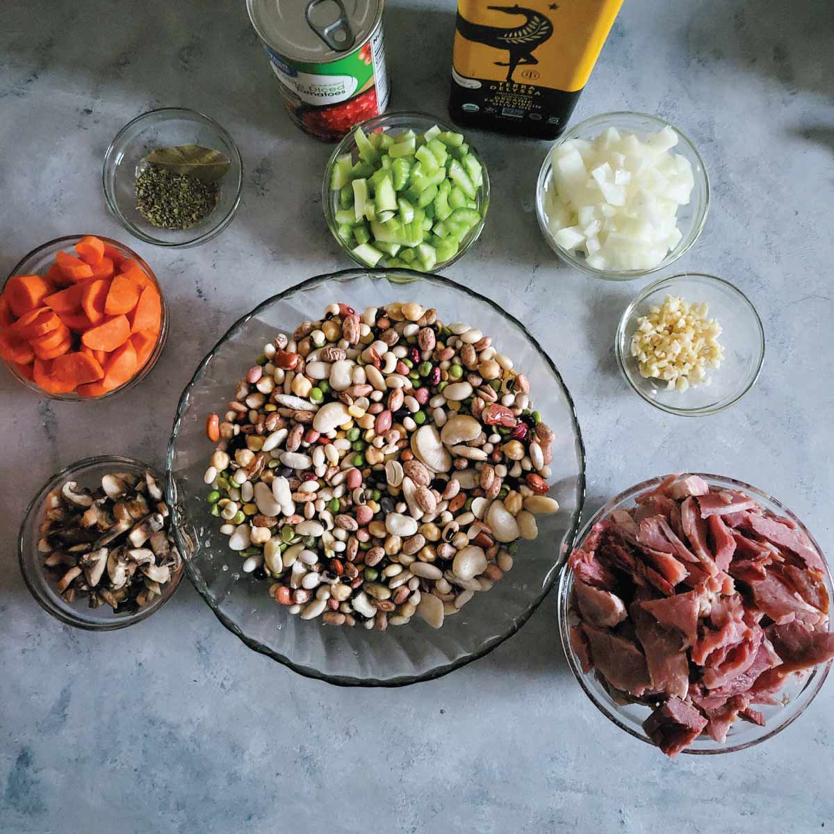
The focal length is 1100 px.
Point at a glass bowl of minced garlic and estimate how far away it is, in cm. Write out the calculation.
Position in the image: (689, 345)
Edge pixels: (614, 341), (763, 347)
Size in pixels = sqrt((763 - 614)^2 + (347 - 341)^2) = 149 px
Real size: about 9.6 cm
Depth = focal length * real size / size in pixels = 1100 * 9.6 / 149 = 70.9 cm
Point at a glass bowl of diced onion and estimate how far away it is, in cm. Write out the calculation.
Position in the image: (622, 196)
Edge pixels: (541, 228), (702, 162)
Size in pixels = sqrt((702 - 541)^2 + (228 - 162)^2) = 174 px
Real size: about 11.0 cm
Depth = focal length * real size / size in pixels = 1100 * 11.0 / 174 = 69.5 cm
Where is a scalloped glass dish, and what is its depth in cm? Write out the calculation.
Position in the image: (360, 643)
Edge pixels: (350, 270), (383, 683)
Size in pixels = sqrt((383 - 350)^2 + (683 - 270)^2) = 414 px
Real size: about 25.9 cm
Depth = focal length * real size / size in pixels = 1100 * 25.9 / 414 = 68.8 cm
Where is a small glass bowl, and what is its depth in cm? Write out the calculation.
Position in the image: (684, 213)
Edge pixels: (535, 186), (709, 194)
Size in pixels = sqrt((709 - 535)^2 + (194 - 186)^2) = 174 px
Real size: about 11.2 cm
Depth = focal length * real size / size in pixels = 1100 * 11.2 / 174 = 70.8 cm
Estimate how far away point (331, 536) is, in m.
0.661
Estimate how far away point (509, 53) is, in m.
0.627
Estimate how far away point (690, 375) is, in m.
0.699
